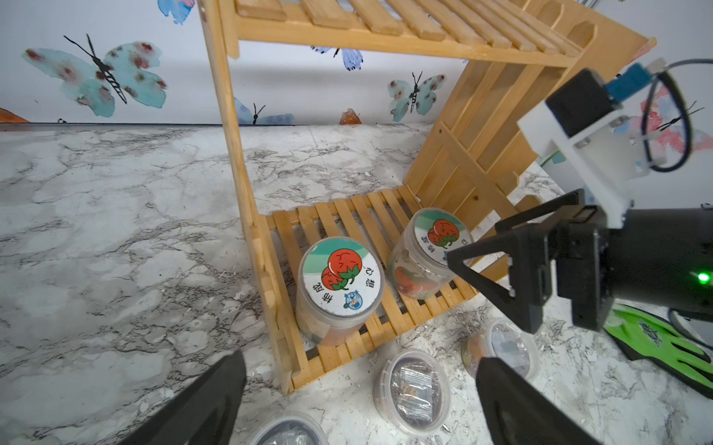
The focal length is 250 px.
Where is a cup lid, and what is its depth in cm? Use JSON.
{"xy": [342, 277], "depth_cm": 23.3}
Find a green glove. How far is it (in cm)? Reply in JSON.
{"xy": [644, 336], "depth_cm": 41.6}
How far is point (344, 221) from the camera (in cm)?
38.4
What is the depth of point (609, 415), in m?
0.341
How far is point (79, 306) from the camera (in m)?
0.257
